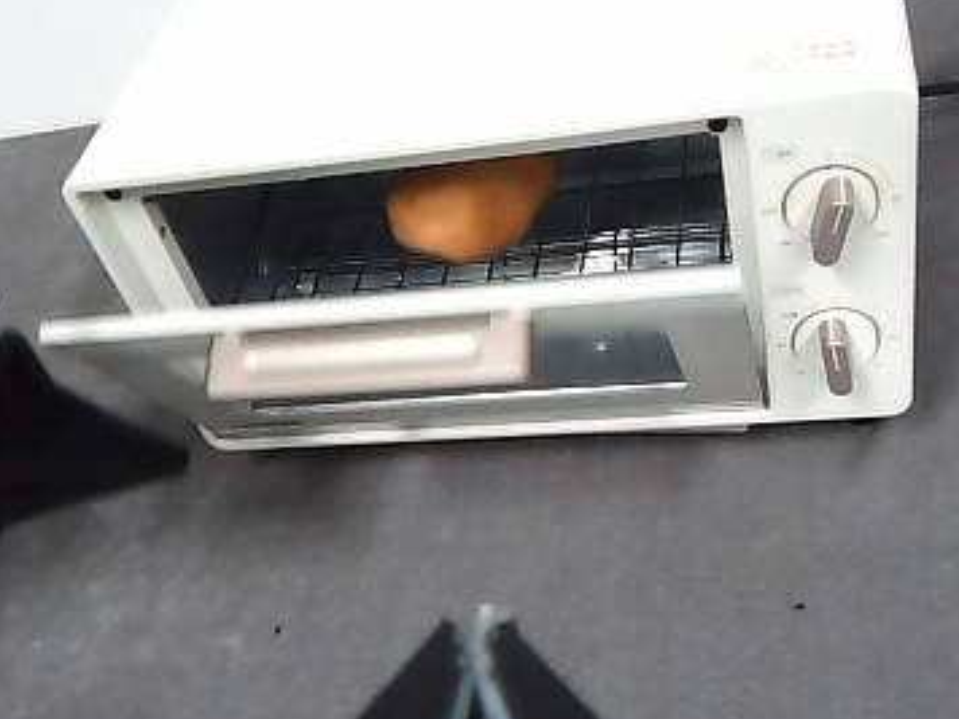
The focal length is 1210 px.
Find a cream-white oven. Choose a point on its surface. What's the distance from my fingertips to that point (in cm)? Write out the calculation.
Where the fingertips would meet: at (483, 647), depth: about 13.4 cm
Cream-white oven: at (518, 14), depth: about 54.5 cm
Forward = object depth - fingertip depth = 54.5 - 13.4 = 41.1 cm
Right of the fingertips: about 1.5 cm
Down from the fingertips: about -20.5 cm
Straight-line distance = sqrt(forward^2 + right^2 + down^2) = sqrt(41.1^2 + 1.5^2 + (-20.5)^2) = 46.0 cm
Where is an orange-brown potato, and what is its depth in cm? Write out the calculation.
Position in the image: (470, 206)
Edges: (390, 222), (543, 205)
Size in the image = sqrt((543 - 390)^2 + (222 - 205)^2) = 154 px
Real size: about 6.9 cm
Distance = focal length * real size / size in the image = 1210 * 6.9 / 154 = 54.2 cm
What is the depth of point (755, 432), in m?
0.613
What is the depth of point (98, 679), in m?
0.591
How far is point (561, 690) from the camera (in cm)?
11.1
